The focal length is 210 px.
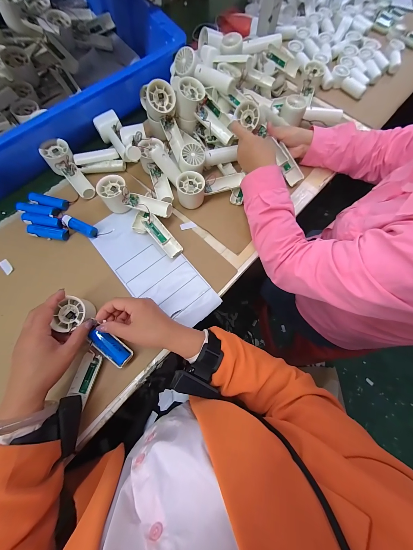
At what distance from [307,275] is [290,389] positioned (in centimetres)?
17.3

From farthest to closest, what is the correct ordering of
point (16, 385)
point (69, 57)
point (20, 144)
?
point (69, 57) → point (20, 144) → point (16, 385)

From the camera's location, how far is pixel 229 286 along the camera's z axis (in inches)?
16.67

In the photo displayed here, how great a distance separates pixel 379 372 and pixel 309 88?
1.251 meters

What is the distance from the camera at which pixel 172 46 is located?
51.9 centimetres

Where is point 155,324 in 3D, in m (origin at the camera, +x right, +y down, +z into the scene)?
(-0.075, 0.073, 0.314)

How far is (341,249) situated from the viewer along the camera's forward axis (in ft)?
1.023

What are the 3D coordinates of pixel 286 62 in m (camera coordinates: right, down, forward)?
(0.206, -0.546, 0.544)

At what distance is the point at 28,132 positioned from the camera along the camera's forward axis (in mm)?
426

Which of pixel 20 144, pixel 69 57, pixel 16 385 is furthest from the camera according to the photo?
pixel 69 57

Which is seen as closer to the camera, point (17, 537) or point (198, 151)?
point (17, 537)

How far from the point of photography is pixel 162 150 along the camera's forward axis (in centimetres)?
44.0

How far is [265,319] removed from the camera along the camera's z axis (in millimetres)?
974

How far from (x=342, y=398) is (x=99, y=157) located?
4.394 feet

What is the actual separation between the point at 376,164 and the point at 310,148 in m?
0.154

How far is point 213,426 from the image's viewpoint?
0.782ft

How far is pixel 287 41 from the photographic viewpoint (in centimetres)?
63.0

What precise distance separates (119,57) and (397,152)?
0.752 meters

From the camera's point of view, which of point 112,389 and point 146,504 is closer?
point 146,504

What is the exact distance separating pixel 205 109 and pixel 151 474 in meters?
0.641

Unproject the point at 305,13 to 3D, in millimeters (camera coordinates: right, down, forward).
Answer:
(330, -872, 706)

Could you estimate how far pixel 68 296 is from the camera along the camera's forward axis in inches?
13.79

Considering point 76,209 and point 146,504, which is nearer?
point 146,504
